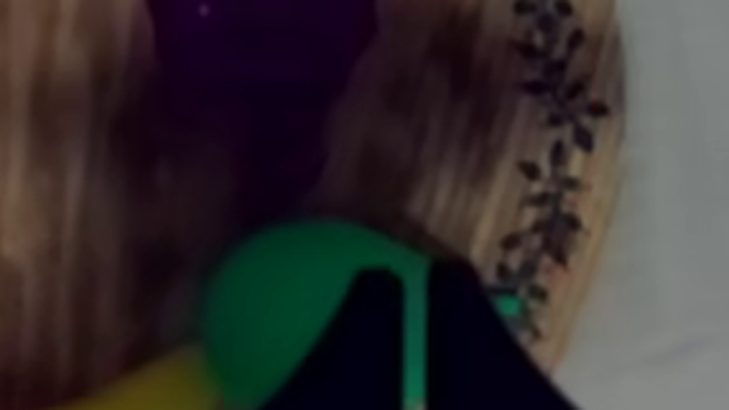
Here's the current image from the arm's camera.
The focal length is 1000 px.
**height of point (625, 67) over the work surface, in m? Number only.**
0.000

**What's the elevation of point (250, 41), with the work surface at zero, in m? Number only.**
0.043

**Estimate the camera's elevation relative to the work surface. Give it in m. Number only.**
0.290

